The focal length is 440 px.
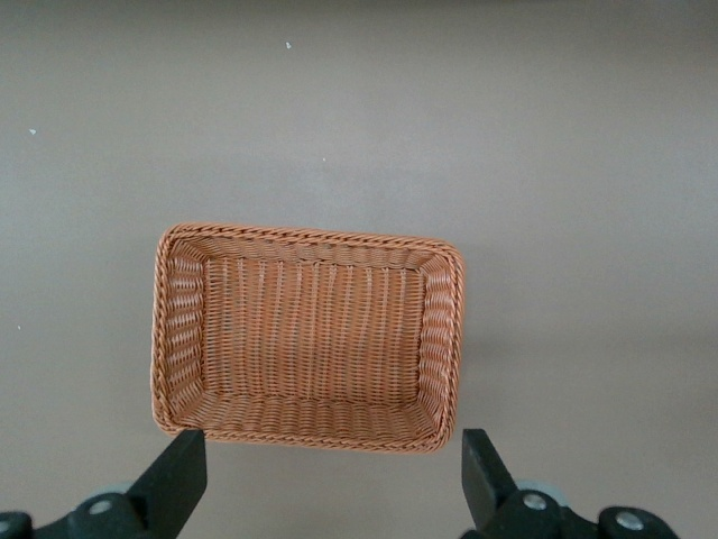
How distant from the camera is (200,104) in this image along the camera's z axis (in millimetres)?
535

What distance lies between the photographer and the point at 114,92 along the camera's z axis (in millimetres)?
533

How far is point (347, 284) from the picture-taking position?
54.0 cm

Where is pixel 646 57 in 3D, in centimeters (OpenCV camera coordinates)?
(35.4, -27.0, 53.7)

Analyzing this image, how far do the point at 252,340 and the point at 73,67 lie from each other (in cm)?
40.3

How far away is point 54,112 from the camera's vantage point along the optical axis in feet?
1.750

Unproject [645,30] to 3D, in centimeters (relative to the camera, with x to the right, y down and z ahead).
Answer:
(35.2, -30.2, 53.6)

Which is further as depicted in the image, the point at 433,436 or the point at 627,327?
the point at 627,327

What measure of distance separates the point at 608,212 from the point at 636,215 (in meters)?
0.036

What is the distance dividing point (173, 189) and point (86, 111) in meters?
0.143

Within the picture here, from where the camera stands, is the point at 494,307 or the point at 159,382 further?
the point at 494,307

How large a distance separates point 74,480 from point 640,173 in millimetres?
819

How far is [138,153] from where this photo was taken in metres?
0.536

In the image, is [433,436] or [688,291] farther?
[688,291]

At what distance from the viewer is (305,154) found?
0.539m

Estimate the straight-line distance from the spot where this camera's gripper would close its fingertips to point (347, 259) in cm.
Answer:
36.8

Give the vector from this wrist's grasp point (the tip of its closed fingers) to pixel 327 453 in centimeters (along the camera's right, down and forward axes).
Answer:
(-3.5, 16.7, 39.1)

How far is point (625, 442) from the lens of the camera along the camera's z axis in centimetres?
55.8

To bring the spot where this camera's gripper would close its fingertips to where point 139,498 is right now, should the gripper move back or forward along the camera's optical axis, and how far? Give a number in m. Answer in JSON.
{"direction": "back", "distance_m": 0.051}

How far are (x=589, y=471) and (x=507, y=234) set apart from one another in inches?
12.83

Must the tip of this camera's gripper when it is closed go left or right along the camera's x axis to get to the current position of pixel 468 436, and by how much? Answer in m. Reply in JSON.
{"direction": "right", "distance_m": 0.045}

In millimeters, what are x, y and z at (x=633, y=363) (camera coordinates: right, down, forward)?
(348, 114, 554)

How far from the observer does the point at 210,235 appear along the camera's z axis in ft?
1.572

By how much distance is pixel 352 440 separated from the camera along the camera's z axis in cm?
48.6

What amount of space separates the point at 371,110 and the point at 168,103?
251 millimetres
